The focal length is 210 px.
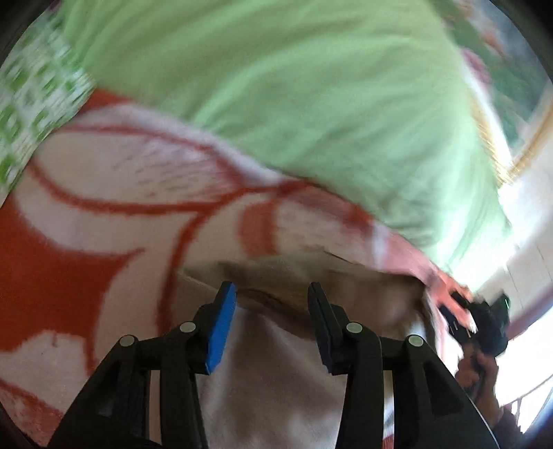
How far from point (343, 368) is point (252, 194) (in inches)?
8.70

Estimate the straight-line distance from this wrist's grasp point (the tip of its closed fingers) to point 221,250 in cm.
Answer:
8.5

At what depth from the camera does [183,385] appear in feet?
0.161

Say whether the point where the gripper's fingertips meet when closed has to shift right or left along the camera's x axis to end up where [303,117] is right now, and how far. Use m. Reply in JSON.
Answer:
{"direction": "right", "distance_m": 0.036}

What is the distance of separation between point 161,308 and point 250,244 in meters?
0.111

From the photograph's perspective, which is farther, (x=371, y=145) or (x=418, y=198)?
(x=418, y=198)

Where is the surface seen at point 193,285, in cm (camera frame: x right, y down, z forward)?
(-6.5, 4.5, 16.5)

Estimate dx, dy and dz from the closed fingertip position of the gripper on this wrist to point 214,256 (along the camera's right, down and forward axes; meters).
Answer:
(-0.053, -0.012, 0.060)

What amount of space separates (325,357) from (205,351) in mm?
48

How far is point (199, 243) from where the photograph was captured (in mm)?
191

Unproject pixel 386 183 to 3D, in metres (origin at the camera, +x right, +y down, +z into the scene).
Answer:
(0.165, -0.069, 0.271)

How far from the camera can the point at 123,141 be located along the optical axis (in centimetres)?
19.7

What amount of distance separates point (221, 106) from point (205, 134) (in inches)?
1.63

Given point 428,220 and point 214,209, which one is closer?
point 214,209

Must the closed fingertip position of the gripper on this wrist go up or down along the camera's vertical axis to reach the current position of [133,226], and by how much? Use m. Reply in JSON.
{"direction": "up", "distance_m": 0.040}

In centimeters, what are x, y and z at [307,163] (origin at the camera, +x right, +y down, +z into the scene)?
(4.6, -9.0, 26.9)

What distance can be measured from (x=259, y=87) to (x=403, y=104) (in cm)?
16.5

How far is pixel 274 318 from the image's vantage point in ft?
0.521

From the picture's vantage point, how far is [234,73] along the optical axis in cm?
17.6

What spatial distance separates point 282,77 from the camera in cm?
17.9

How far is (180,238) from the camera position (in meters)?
0.184

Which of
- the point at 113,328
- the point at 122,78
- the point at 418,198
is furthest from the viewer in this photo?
the point at 418,198

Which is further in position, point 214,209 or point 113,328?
point 214,209

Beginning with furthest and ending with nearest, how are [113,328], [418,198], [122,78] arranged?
[418,198]
[122,78]
[113,328]

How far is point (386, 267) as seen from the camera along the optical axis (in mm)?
340

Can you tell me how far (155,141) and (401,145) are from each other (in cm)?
31.0

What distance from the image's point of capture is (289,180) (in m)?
0.286
